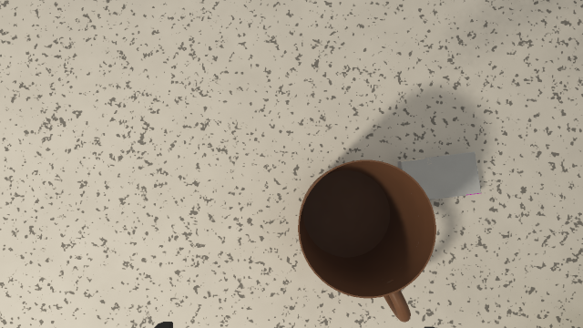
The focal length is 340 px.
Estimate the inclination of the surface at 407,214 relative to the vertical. 1 degree
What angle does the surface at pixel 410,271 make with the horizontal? 90 degrees
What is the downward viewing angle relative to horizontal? 87 degrees
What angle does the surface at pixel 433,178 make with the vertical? 90 degrees
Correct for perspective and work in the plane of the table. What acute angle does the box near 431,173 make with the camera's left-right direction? 7 degrees
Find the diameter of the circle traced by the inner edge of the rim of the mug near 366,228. 9 cm
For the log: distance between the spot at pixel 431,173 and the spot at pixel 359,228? 9 cm
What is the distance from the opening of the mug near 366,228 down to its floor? 11 cm
